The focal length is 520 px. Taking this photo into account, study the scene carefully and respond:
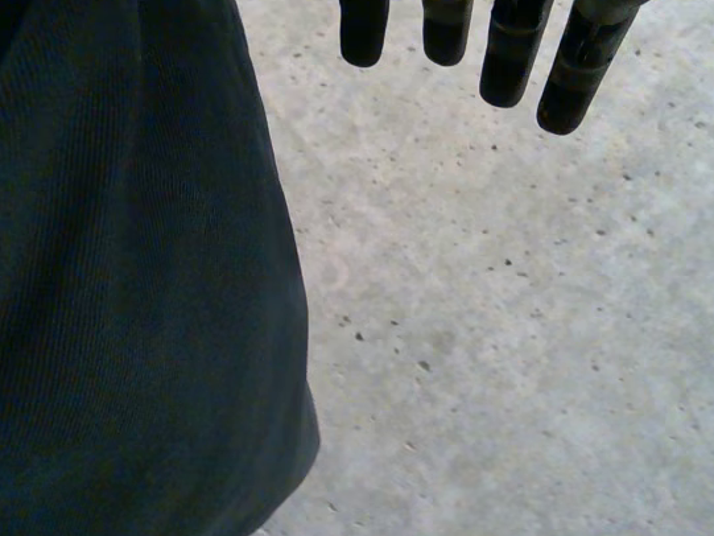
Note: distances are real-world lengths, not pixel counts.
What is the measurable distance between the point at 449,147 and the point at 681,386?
349mm

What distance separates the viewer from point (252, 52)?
619mm

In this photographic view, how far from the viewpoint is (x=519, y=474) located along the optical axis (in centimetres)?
52.9

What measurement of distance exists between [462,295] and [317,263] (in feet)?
0.53

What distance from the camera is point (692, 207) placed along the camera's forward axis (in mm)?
575

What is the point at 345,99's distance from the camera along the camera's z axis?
0.61 m

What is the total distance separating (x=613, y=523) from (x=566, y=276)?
24.6 cm

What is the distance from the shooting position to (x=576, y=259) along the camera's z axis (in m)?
0.57

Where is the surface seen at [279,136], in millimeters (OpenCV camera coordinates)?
(-90, -153, 599)

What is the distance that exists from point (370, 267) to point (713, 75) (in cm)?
46.2

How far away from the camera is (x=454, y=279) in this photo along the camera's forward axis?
56.6 centimetres

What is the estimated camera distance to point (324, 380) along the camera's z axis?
0.55 meters

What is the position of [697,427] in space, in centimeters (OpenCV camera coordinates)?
(34.3, 16.0, 53.3)

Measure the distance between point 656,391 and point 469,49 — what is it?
0.43 m

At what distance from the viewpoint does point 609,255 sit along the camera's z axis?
1.861ft

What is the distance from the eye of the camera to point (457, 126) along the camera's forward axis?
59.8cm

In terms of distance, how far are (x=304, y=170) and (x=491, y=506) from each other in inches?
15.86

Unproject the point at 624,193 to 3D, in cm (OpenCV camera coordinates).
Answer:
(29.8, -8.3, 58.0)
